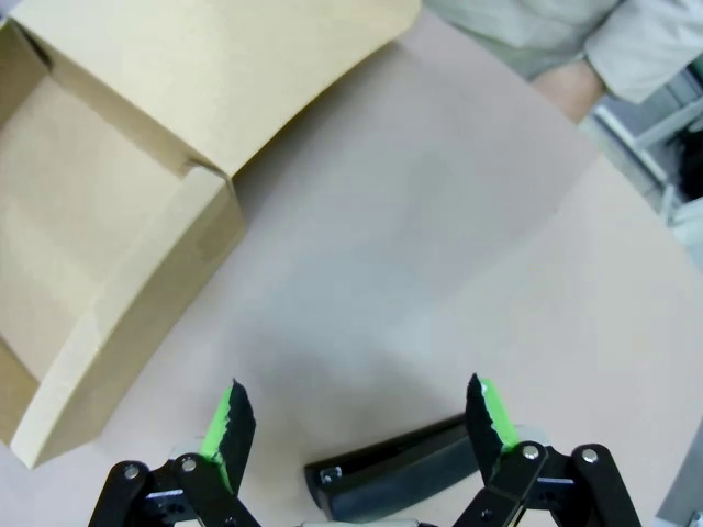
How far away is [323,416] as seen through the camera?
243 mm

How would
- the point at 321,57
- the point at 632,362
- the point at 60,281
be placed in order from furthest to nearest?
1. the point at 632,362
2. the point at 60,281
3. the point at 321,57

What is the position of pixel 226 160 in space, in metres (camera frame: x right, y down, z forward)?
(-0.057, -0.051, 0.172)

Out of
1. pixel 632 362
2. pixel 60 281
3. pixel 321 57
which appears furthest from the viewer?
pixel 632 362

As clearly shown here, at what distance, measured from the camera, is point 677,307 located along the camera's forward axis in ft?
0.99

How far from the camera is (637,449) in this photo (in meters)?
0.27

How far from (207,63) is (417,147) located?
16.2cm

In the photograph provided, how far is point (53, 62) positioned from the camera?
20.0cm

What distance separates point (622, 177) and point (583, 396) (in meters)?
0.21

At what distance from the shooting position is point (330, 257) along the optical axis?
0.855ft

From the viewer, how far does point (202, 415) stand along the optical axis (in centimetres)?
23.2

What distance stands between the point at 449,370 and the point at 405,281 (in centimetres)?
6.8

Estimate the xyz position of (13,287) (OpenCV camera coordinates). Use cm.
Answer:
(-25.1, 1.0, 22.1)

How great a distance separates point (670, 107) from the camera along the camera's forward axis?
4.227ft

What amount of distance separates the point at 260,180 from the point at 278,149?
26 mm

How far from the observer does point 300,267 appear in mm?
257

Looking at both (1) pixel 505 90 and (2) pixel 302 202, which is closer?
(2) pixel 302 202

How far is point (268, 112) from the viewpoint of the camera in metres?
0.18

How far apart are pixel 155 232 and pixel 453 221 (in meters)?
0.20

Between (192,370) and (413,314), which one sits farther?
(413,314)

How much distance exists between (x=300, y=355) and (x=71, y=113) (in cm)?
26.3

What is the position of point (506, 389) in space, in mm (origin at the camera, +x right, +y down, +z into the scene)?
(111, 83, 264)
